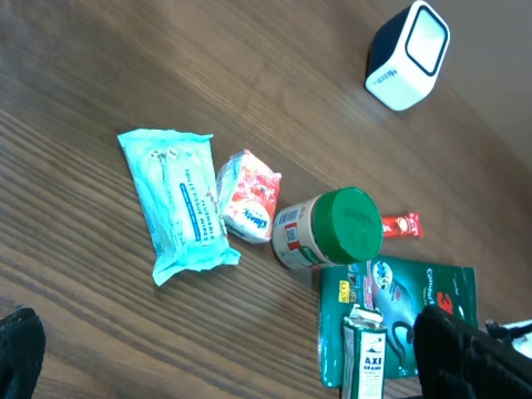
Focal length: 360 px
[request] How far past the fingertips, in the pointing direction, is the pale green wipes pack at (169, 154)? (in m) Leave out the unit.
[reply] 0.207
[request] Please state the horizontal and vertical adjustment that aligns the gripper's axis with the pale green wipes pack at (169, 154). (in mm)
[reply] 49 to the left / 23 down
